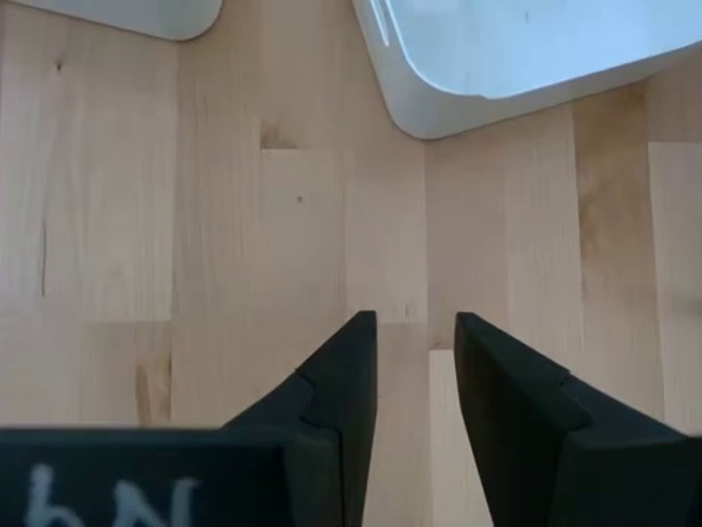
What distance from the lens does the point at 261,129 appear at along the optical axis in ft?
0.881

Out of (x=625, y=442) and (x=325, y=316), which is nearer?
(x=625, y=442)

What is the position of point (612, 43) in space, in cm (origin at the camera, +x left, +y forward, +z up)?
(-16.2, 28.7, 13.6)

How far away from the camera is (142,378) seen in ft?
0.823

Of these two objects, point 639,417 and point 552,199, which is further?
point 552,199

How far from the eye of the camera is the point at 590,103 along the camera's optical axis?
28.4 centimetres

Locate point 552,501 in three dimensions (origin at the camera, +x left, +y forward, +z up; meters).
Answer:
(-0.026, 0.061, -0.031)

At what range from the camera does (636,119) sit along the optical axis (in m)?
0.285

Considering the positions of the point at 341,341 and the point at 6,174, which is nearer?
the point at 341,341

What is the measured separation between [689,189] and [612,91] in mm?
77

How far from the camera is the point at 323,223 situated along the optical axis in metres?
0.266

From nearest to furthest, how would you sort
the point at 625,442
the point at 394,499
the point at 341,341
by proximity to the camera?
the point at 625,442, the point at 341,341, the point at 394,499

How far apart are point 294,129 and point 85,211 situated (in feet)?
0.396

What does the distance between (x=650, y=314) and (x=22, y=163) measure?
0.363 m

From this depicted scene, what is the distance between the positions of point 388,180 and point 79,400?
201 mm

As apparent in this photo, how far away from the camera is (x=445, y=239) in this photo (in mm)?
270

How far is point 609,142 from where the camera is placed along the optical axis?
11.11 inches

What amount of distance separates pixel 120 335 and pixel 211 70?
0.153 m

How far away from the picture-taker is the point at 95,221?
0.844ft

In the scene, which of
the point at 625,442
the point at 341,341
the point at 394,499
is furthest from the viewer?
the point at 394,499

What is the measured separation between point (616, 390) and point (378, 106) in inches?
8.44

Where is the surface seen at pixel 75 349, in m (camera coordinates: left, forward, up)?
(0.143, 0.250, -0.044)

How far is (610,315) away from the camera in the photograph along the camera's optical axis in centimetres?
27.3
